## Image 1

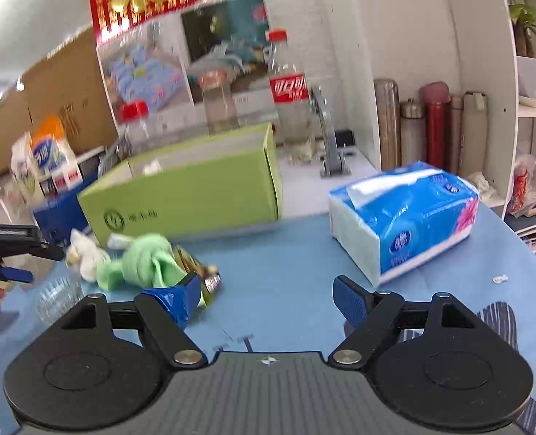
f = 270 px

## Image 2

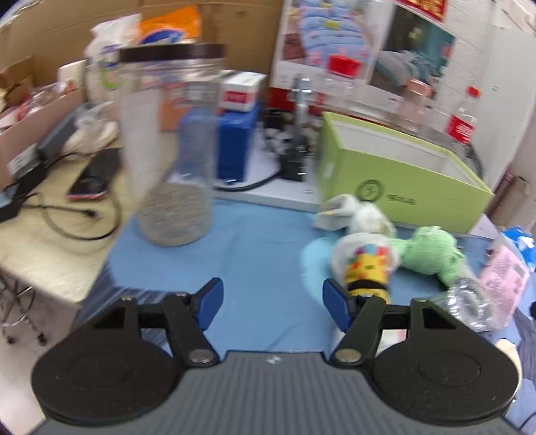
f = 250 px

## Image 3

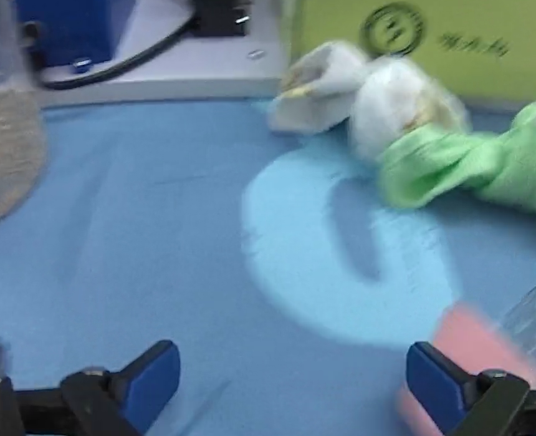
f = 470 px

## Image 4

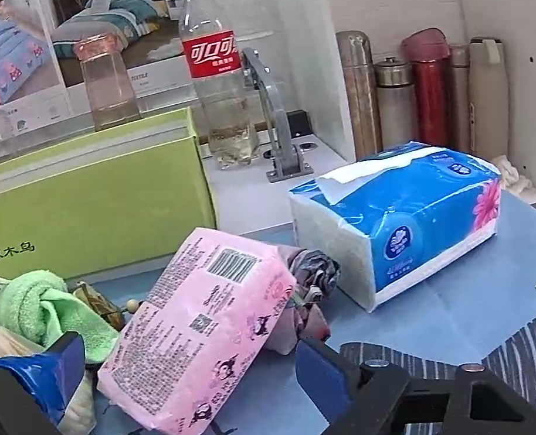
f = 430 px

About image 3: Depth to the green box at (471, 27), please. It's 22.2 cm away.
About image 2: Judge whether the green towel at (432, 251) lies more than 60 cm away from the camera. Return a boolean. False
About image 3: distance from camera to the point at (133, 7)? Looks like 30.8 cm.
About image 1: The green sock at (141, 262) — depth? I'd estimate 24.7 cm.
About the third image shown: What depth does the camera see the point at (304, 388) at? Around 16.4 cm.
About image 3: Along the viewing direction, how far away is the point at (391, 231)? 21.2 cm from the camera.
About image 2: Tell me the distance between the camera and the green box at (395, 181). I'd say 28.3 cm.
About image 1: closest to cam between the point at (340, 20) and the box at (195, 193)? The box at (195, 193), it seems.
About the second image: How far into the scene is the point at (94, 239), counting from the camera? Roughly 23.2 cm.
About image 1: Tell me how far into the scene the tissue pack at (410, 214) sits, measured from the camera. The tissue pack at (410, 214) sits about 20.1 cm away.
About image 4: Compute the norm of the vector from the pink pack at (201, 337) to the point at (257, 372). About 5.8 cm, straight-line.
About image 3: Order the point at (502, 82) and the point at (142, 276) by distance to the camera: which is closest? The point at (142, 276) is nearer.
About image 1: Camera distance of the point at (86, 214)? Somewhere near 33.1 cm.
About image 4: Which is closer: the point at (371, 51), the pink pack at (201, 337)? That's the pink pack at (201, 337).
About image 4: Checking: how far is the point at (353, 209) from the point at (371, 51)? I'd say 46.0 cm.
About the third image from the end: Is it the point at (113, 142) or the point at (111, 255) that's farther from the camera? The farther one is the point at (113, 142).
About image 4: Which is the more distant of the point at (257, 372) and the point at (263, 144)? I think the point at (263, 144).
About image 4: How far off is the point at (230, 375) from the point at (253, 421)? My estimate is 3.1 cm.
